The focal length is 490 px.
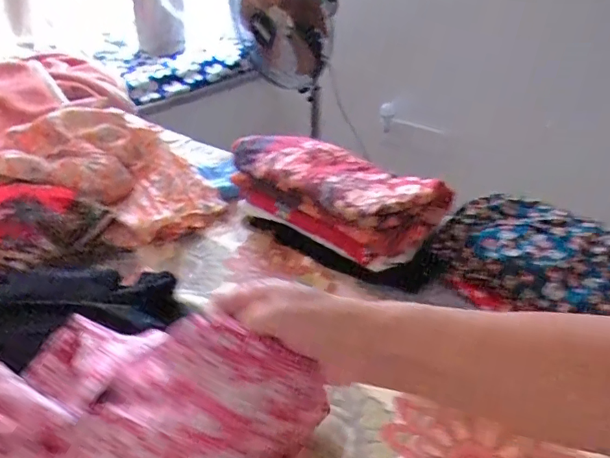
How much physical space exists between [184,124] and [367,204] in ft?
4.219

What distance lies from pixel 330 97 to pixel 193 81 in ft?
1.525

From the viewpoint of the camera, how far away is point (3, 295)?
0.572 metres

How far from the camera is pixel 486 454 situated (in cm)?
46.0

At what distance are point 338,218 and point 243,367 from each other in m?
0.319

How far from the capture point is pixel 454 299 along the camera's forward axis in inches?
24.51

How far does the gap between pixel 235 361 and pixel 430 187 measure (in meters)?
0.400

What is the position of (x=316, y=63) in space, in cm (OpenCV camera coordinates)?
(3.2, -47.4, 139.9)

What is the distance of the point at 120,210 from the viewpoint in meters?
0.751

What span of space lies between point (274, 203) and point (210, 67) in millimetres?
1043

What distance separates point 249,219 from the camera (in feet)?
2.564

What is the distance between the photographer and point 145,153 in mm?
831

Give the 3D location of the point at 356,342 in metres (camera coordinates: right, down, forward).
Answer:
(0.037, 0.082, 0.352)

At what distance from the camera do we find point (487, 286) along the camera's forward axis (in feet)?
1.954

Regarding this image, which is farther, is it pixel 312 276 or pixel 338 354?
pixel 312 276

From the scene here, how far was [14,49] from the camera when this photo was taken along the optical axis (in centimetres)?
185.5

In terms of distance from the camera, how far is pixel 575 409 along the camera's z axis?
323 millimetres

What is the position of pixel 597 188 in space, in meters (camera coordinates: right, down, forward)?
(0.811, -0.111, 1.355)

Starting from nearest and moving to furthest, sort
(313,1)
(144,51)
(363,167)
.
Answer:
(363,167)
(313,1)
(144,51)

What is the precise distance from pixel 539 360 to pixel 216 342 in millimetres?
226

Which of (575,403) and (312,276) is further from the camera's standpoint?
(312,276)

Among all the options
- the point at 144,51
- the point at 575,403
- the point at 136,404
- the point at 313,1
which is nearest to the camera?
the point at 575,403

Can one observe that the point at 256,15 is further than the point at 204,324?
Yes
